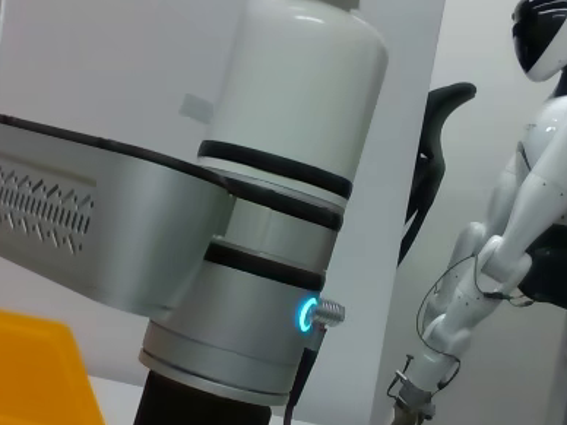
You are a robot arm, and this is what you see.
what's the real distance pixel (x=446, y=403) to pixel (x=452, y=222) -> around 514 mm
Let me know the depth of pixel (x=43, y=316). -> around 838 mm
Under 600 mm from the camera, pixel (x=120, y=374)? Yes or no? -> no
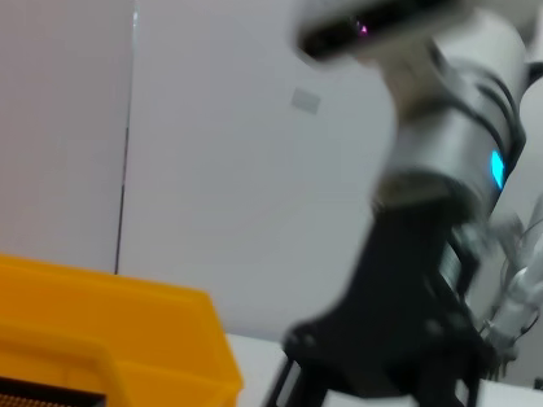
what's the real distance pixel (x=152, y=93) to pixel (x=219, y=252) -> around 187 mm
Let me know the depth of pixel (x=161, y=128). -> around 876 mm
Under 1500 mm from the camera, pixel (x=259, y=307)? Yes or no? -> yes
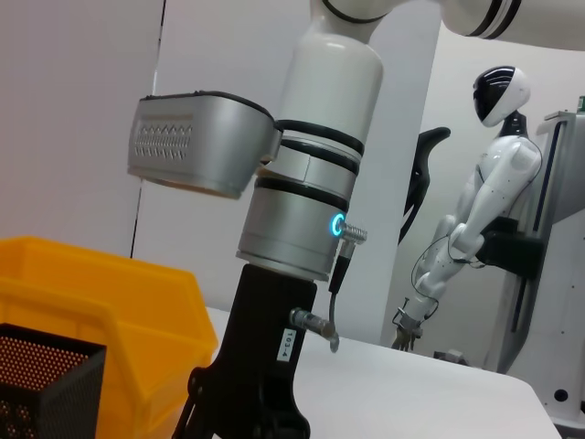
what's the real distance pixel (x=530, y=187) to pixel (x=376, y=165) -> around 1352 mm
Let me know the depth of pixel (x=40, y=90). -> around 596 mm
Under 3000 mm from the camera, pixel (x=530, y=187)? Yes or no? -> yes
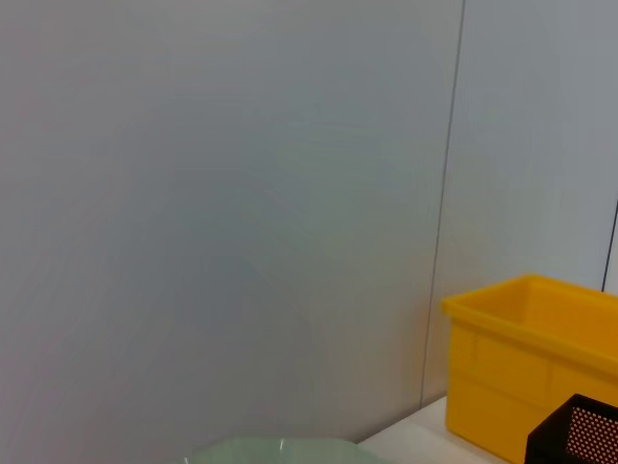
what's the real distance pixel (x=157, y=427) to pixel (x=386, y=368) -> around 223 mm
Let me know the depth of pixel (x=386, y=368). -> around 550 mm
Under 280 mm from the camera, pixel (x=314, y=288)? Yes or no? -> no
